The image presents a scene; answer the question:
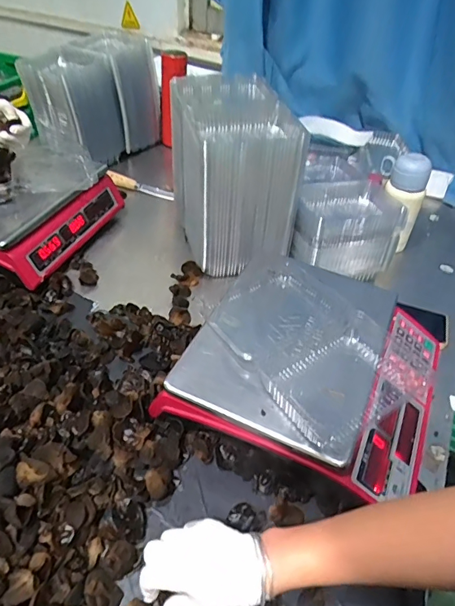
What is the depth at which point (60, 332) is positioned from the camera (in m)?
0.679

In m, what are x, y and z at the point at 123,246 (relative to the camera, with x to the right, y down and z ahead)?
(-0.211, -0.115, 0.897)

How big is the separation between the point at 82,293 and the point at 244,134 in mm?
388

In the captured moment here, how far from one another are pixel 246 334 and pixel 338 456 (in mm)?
181

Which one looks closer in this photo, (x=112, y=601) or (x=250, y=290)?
(x=112, y=601)

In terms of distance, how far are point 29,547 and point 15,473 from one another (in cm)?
7.2

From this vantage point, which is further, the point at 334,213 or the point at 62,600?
the point at 334,213

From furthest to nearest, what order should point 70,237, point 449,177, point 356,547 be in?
1. point 449,177
2. point 70,237
3. point 356,547

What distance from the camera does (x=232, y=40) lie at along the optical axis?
1.308m

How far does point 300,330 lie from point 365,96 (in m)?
1.007

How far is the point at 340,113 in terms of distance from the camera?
1.432 m

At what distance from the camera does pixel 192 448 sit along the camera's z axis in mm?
557

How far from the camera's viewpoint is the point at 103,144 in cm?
110.3

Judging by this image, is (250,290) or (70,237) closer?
(250,290)

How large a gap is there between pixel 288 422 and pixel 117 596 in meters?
0.244

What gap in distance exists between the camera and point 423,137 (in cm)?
126.4

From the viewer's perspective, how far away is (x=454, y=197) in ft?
3.519

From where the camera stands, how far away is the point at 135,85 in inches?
43.15

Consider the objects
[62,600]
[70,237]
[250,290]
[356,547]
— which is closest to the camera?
[356,547]

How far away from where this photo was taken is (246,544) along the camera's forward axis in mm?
415

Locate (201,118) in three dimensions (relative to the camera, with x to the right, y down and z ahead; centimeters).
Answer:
(-4.5, -31.5, 75.3)

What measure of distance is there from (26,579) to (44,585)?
1.8 centimetres

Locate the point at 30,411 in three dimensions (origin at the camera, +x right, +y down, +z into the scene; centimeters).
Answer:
(-23.4, 12.9, 52.2)
